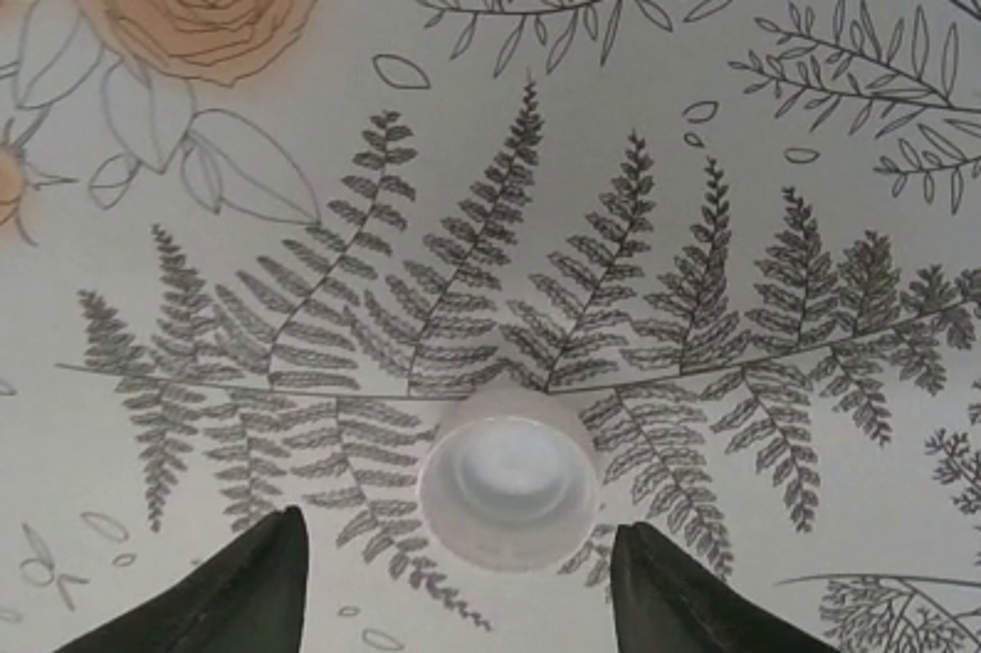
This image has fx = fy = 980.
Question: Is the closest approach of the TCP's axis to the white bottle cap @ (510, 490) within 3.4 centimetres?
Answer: Yes.

